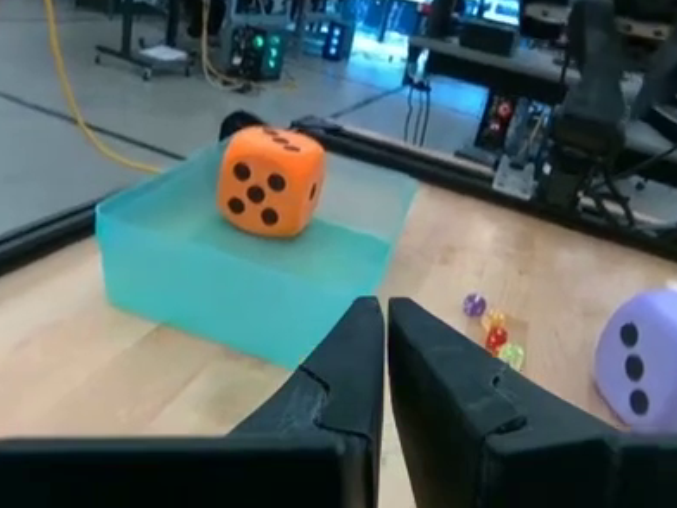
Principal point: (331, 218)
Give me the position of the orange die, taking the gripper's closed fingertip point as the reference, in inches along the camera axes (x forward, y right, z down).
[14.8, -2.4, -1.9]
